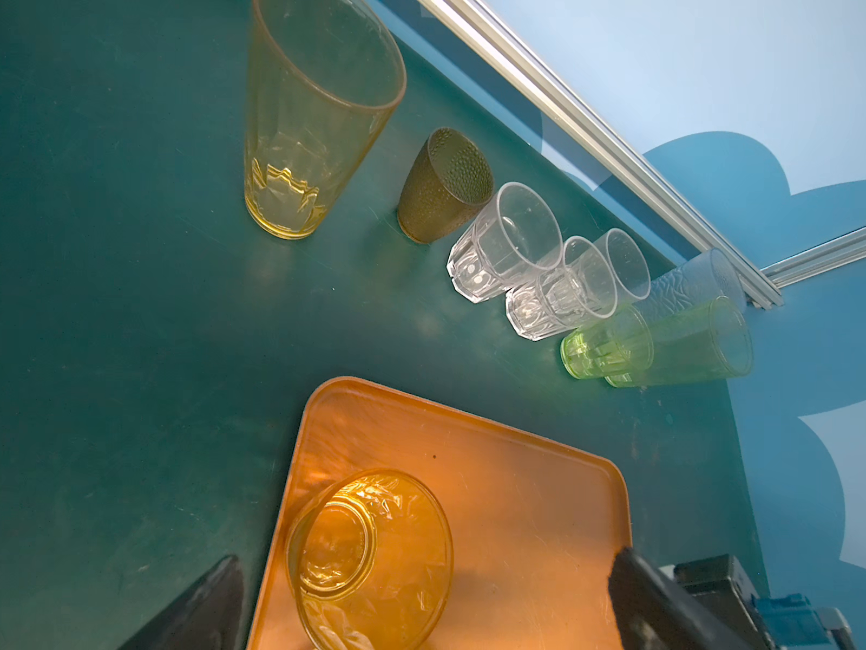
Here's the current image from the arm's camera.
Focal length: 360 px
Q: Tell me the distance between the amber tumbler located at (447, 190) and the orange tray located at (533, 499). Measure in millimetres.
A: 276mm
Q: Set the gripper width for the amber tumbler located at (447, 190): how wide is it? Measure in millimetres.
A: 66mm
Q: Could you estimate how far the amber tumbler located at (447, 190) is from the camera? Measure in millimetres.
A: 301mm
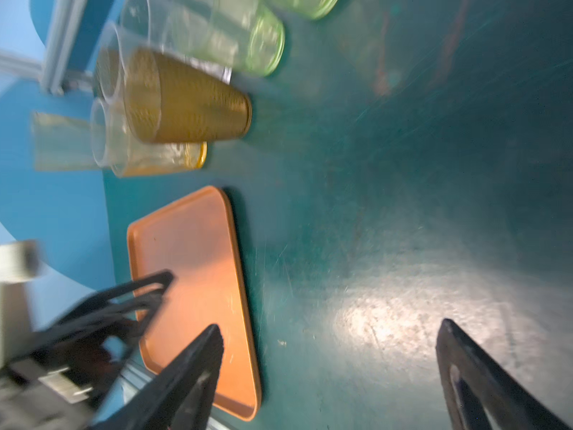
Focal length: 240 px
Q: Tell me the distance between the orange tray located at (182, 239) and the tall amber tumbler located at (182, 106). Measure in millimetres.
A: 248mm
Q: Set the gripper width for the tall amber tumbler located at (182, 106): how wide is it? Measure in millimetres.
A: 66mm
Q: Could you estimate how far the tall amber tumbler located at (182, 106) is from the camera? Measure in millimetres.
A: 205mm
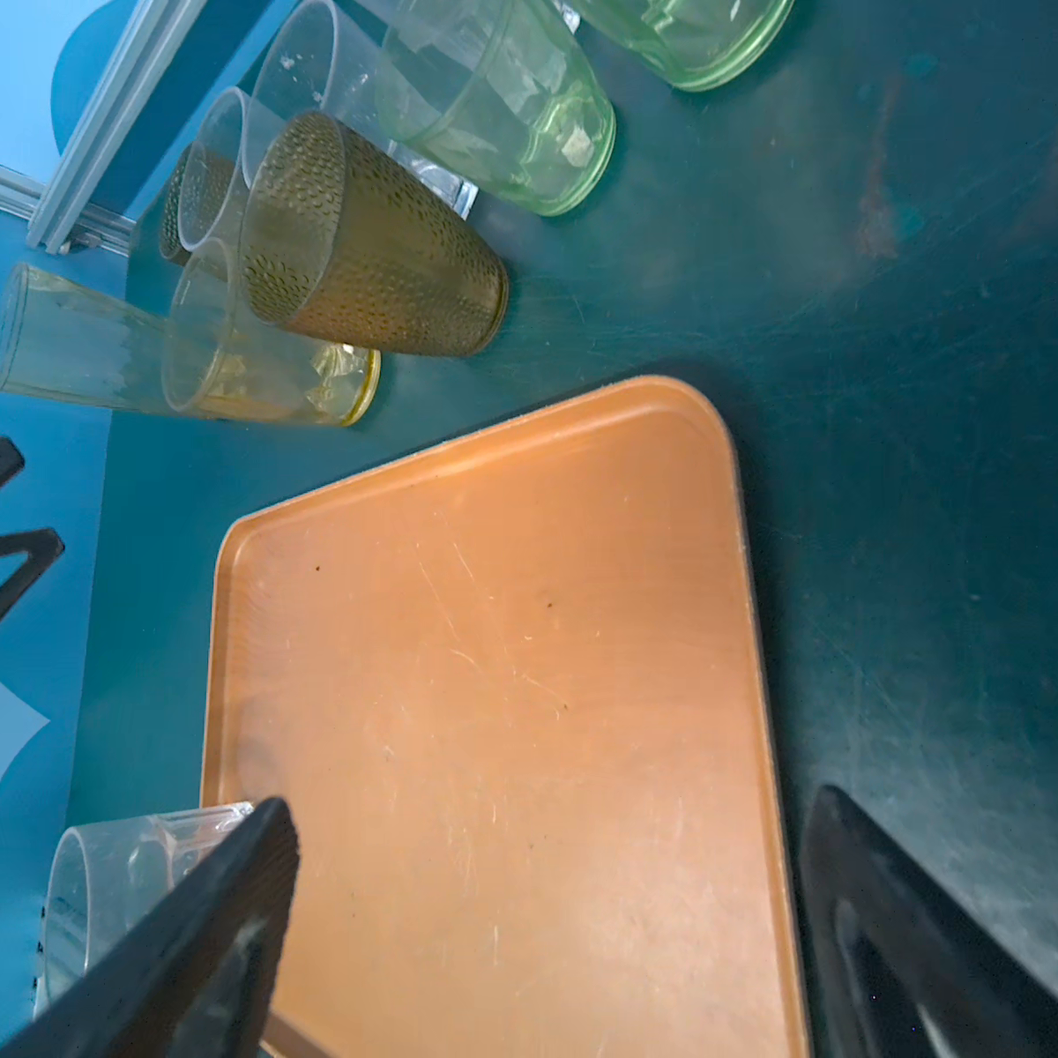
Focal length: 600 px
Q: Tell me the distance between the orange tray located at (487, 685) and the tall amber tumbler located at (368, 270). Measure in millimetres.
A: 162mm
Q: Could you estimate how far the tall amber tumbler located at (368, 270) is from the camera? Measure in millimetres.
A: 217mm
